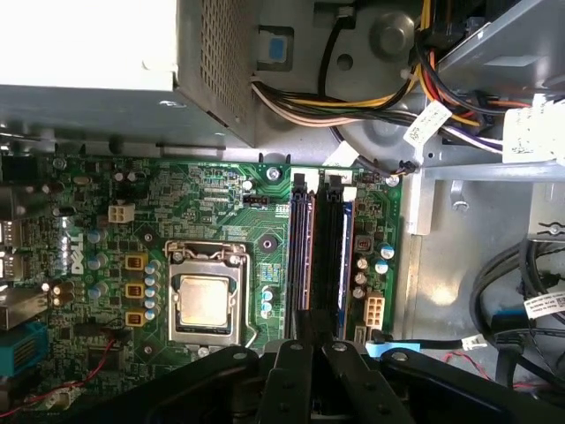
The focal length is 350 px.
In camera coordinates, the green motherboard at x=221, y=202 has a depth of 0.21 m.
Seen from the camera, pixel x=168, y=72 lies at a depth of 0.07 m.
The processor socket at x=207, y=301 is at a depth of 0.22 m.
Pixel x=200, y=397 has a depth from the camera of 0.09 m.
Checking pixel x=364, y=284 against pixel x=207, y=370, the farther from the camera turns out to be pixel x=364, y=284.
